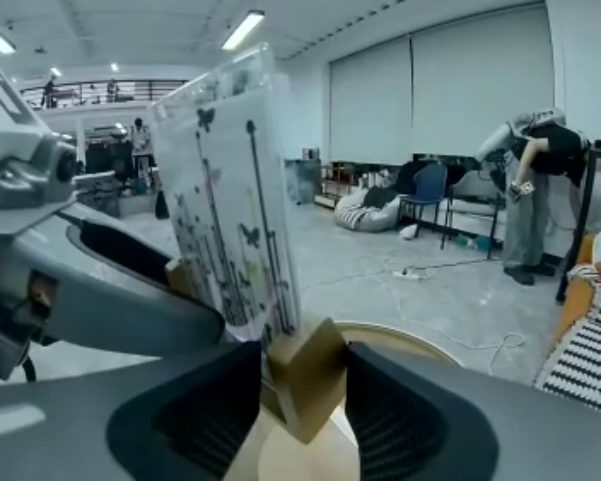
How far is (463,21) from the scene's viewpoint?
195.3 centimetres

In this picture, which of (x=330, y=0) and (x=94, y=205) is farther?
(x=94, y=205)

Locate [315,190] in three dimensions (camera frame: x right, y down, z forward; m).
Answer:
(0.256, -0.884, 4.429)

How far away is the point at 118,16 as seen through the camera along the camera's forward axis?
211.6cm

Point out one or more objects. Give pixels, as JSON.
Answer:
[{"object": "panel", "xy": [224, 195]}]

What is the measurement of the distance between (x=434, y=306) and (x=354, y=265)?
0.751 metres

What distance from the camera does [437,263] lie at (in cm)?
203.7

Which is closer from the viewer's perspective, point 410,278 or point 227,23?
point 410,278

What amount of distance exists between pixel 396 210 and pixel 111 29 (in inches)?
180.60

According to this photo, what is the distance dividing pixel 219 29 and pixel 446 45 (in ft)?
10.315

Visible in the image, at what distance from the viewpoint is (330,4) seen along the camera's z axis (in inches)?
96.30

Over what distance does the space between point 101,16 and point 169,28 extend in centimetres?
98.4

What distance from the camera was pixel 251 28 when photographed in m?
2.490

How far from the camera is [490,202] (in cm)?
217.5

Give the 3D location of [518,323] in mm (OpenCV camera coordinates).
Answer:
(1263, 511, 1209)

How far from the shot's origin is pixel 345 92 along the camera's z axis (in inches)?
149.65

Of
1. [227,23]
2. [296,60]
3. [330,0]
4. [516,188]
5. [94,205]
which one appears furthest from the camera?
[296,60]

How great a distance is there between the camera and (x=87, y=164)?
12.534 feet
